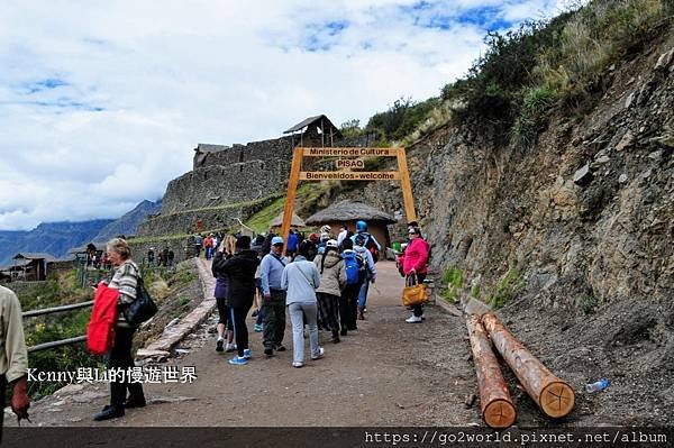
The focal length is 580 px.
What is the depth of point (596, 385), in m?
5.066
